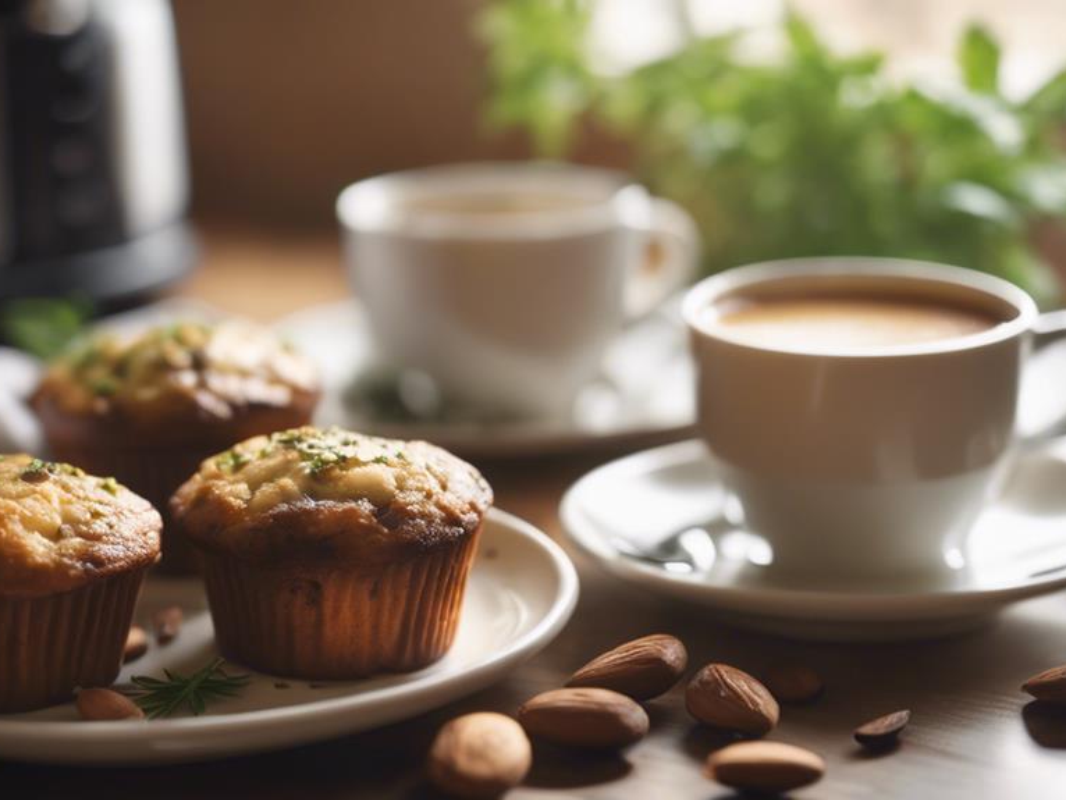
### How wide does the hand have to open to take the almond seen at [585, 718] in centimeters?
1.3

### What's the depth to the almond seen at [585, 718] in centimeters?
52.3

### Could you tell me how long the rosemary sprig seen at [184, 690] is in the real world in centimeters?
2.8

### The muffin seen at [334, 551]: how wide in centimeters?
6.4

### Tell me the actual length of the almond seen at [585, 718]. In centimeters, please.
2.8

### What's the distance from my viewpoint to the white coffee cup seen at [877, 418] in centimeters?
58.5

